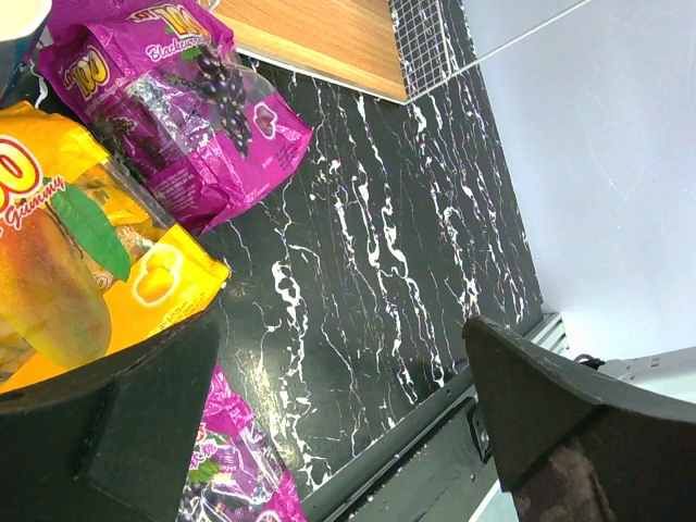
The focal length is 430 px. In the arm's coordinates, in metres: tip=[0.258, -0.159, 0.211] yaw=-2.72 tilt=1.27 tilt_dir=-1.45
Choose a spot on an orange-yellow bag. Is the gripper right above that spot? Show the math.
Orange-yellow bag: at (76, 272)
Going straight down, the gripper lands at: (140, 349)
Error right in the picture ~ -0.057 m
Error up in the picture ~ 0.031 m
Picture right, in the arm's axes = (cos(yaw), sin(yaw)) = (cos(-2.72), sin(-2.72)) = (-0.912, -0.409)
Picture up, in the arm's axes = (-sin(yaw), cos(yaw)) = (0.409, -0.912)
Move = error right * picture right + error up * picture up = -0.057 * (-0.912, -0.409) + 0.031 * (0.409, -0.912) = (0.065, -0.005) m
Goal = tip + move = (0.258, -0.159) + (0.065, -0.005) = (0.323, -0.164) m
Length of the move = sqrt(0.065**2 + (-0.005)**2) = 0.065 m
Lined up (within 0.02 m)? 0.065 >= 0.02, so no
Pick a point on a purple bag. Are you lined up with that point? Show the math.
Purple bag: at (174, 109)
Going straight down, the gripper lands at: (140, 349)
Error right in the picture ~ -0.024 m (measured in the arm's xy plane; from this camera angle, the point appears right of the landing spot)
Error up in the picture ~ 0.141 m
Picture right, in the arm's axes = (cos(yaw), sin(yaw)) = (cos(-2.72), sin(-2.72)) = (-0.912, -0.409)
Picture up, in the arm's axes = (-sin(yaw), cos(yaw)) = (0.409, -0.912)
Move = error right * picture right + error up * picture up = -0.024 * (-0.912, -0.409) + 0.141 * (0.409, -0.912) = (0.080, -0.119) m
Goal = tip + move = (0.258, -0.159) + (0.080, -0.119) = (0.338, -0.278) m
Length of the move = sqrt(0.080**2 + (-0.119)**2) = 0.143 m
Lined up (within 0.02 m)? 0.143 >= 0.02, so no
